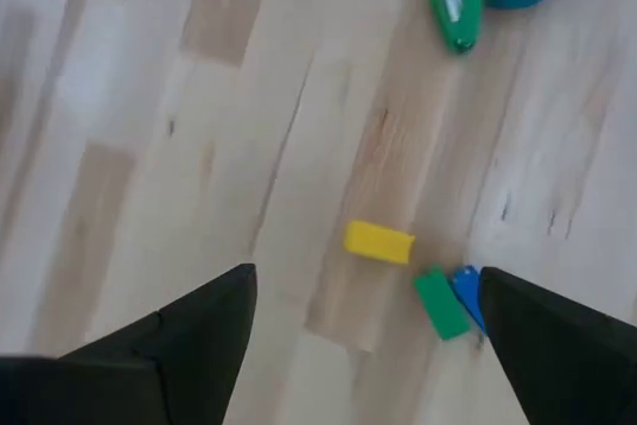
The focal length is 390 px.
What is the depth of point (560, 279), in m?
0.219
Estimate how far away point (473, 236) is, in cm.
22.6
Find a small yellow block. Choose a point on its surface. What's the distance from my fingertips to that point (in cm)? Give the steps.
Where the fingertips would meet: pixel (370, 280), depth ≈ 10.9 cm
Small yellow block: pixel (377, 242), depth ≈ 21.5 cm
Ahead = object depth - fingertip depth = 21.5 - 10.9 = 10.6 cm
Right of the fingertips ≈ 1.5 cm
Down from the fingertips ≈ -0.3 cm
Straight-line distance = √(ahead² + right² + down²) = √(10.6² + 1.5² + (-0.3)²) = 10.7 cm
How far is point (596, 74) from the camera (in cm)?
21.9
